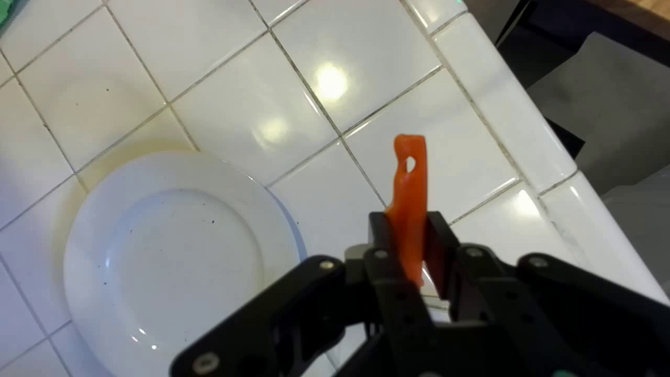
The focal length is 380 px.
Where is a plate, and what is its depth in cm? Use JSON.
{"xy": [182, 242], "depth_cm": 33.4}
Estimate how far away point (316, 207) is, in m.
0.329
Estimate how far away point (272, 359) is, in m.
0.086
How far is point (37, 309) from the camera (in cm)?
36.6
